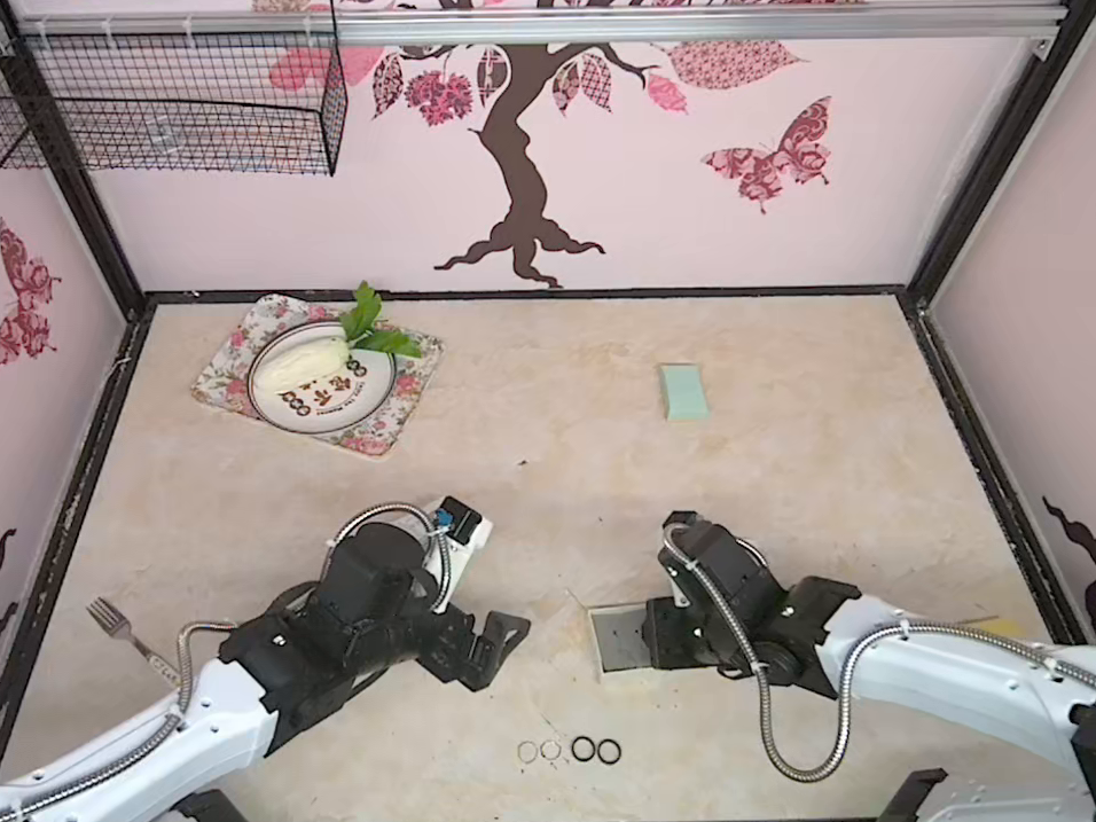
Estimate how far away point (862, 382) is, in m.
1.131
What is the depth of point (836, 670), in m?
0.592
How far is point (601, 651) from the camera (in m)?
0.857
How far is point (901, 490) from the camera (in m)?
1.024
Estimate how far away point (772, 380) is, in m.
1.140
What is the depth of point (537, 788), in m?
0.811
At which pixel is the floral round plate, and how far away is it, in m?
(308, 378), 1.094 m
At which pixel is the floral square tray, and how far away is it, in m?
(291, 363), 1.082 m
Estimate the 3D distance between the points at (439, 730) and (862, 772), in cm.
42.2
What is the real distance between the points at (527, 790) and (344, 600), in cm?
33.6
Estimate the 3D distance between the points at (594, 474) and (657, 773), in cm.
34.7
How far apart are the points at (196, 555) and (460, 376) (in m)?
0.404
